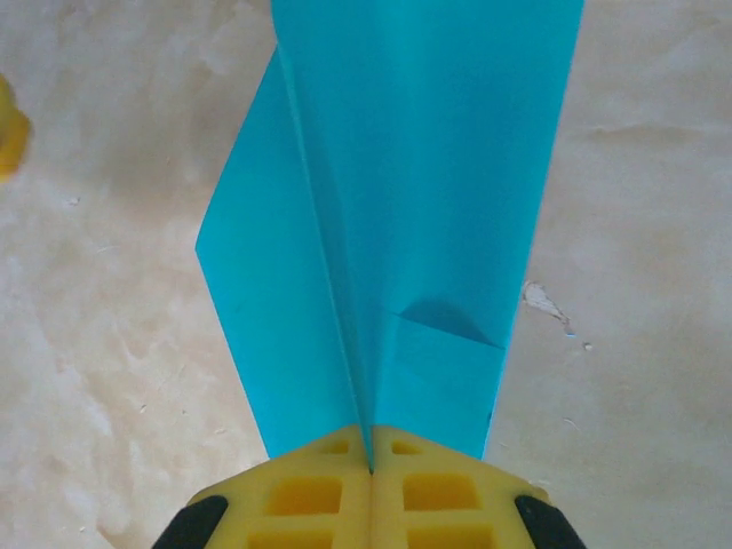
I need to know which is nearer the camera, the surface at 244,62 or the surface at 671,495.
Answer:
surface at 671,495
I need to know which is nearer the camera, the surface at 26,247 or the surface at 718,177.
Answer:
surface at 718,177
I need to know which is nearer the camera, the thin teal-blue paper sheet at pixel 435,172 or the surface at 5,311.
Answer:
thin teal-blue paper sheet at pixel 435,172
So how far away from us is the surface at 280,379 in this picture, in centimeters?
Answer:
12.5
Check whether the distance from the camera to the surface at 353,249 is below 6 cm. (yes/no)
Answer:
no
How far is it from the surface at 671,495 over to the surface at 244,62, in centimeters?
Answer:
18.0
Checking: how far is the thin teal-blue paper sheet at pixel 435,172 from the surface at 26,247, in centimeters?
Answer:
17.3
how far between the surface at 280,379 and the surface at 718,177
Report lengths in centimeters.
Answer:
11.8
